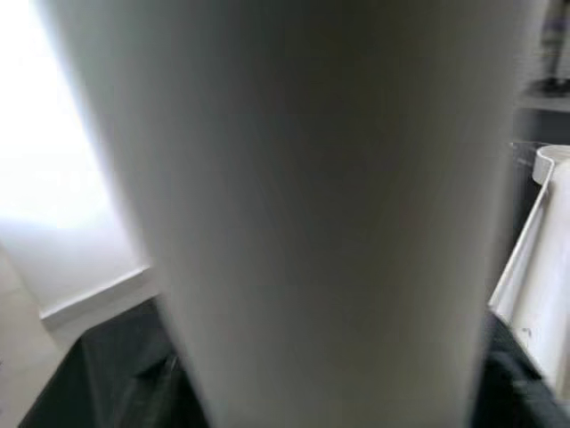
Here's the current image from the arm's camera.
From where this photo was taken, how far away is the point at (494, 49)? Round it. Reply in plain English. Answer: Relative to the camera, the point at (494, 49) sits at a depth of 2 inches.
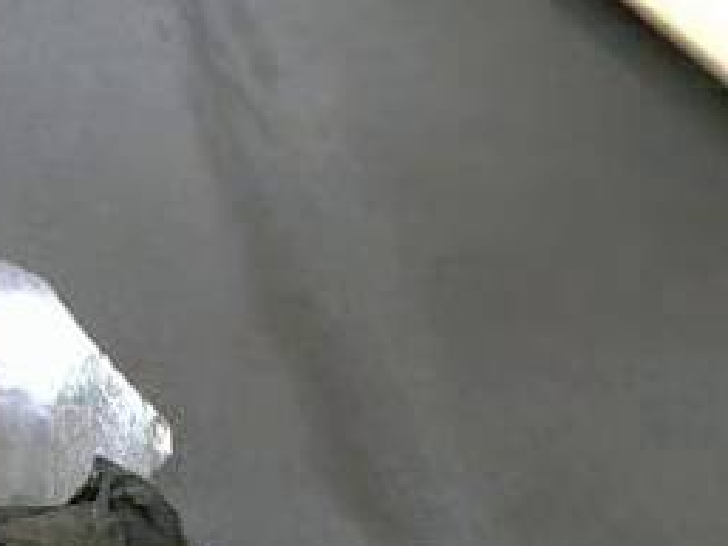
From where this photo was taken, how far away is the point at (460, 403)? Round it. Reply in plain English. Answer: Relative to the camera, the point at (460, 403) sits at a depth of 6 inches.
